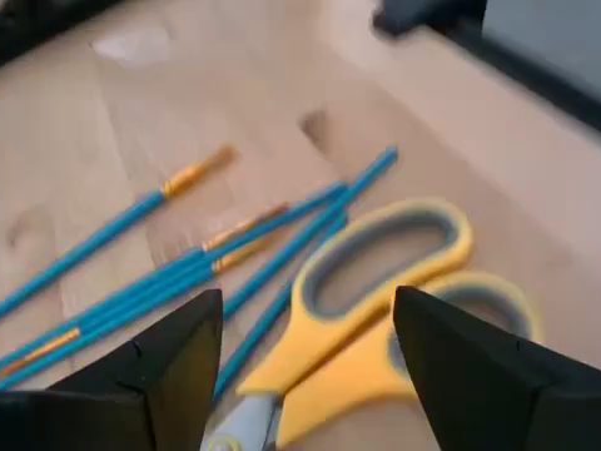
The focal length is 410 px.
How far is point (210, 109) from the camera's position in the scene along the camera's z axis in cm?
23.4

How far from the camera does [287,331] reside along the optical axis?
0.143 m

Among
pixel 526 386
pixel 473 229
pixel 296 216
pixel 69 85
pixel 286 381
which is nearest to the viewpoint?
pixel 526 386

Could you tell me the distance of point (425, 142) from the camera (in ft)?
0.606

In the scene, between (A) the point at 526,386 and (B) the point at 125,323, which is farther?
(B) the point at 125,323

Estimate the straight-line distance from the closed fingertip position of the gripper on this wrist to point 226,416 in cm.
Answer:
5.7

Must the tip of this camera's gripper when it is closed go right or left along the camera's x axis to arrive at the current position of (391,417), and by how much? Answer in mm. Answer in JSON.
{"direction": "right", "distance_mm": 26}

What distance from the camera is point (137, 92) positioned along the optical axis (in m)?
0.263

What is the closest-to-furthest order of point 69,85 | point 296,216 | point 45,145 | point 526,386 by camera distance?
point 526,386
point 296,216
point 45,145
point 69,85

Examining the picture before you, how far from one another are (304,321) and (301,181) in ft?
0.232

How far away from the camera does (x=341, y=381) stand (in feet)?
0.421

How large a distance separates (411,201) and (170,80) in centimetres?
18.2

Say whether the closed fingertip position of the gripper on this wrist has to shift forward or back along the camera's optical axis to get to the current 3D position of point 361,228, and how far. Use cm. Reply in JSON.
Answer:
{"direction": "forward", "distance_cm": 5.2}

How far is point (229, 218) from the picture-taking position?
0.606 feet

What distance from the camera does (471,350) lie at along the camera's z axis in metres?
0.074

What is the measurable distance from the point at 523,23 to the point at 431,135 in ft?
0.292

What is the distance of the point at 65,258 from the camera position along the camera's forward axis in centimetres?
19.1

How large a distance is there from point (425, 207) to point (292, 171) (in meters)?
0.063

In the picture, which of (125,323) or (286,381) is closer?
(286,381)

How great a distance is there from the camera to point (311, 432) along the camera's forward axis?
128 millimetres

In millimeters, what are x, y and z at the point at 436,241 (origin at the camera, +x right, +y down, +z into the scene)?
(51, 6, 157)

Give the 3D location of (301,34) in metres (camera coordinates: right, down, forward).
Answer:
(0.000, -0.120, 0.255)

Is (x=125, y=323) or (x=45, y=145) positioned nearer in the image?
(x=125, y=323)

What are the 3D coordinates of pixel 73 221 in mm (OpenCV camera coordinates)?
(-122, -2, 207)

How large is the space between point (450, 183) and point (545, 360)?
0.363ft

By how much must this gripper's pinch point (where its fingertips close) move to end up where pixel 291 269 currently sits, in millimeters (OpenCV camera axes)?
(-5, -2, 53)

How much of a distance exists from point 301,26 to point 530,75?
0.137 metres
